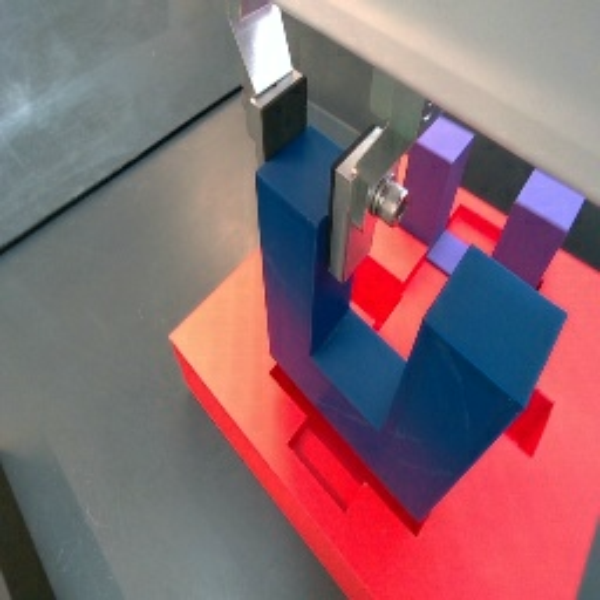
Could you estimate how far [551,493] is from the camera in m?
0.187

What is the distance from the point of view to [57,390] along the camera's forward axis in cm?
27.9

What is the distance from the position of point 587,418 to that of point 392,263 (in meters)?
0.132

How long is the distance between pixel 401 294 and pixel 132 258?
24.4 cm

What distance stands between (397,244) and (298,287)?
0.477ft

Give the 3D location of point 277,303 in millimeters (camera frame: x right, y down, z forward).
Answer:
(-7, 1, 172)

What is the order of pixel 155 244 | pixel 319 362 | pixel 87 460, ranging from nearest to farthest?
pixel 319 362
pixel 87 460
pixel 155 244

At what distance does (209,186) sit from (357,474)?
0.904ft

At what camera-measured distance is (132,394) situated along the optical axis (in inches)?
10.89

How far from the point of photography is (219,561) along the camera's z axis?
0.224 m

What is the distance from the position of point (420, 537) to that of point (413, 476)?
0.041m

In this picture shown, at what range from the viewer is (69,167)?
1.224 feet

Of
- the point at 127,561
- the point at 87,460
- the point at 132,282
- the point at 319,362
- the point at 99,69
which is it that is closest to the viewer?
the point at 319,362

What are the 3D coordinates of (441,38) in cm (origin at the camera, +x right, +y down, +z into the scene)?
(2.7, -3.6, 6.6)

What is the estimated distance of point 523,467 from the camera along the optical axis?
0.636 feet

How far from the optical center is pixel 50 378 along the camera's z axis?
28.4 centimetres

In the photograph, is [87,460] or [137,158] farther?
[137,158]

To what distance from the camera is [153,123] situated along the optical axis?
0.418 m

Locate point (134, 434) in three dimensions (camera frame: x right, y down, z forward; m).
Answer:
(-0.114, 0.073, 0.262)

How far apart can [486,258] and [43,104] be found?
42.4 cm

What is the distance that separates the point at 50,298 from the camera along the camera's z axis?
32.1 centimetres

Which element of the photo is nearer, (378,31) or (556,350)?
(378,31)
